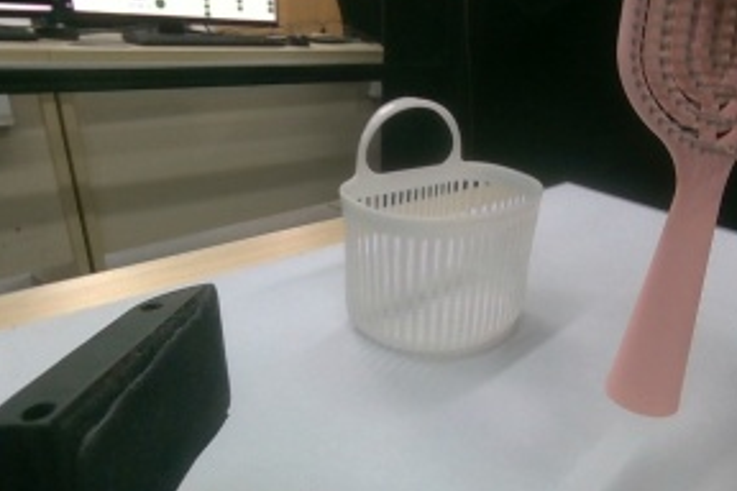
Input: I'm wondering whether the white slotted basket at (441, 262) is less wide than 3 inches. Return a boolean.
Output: False
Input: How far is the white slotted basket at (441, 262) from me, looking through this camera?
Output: Depth: 30.9 centimetres.
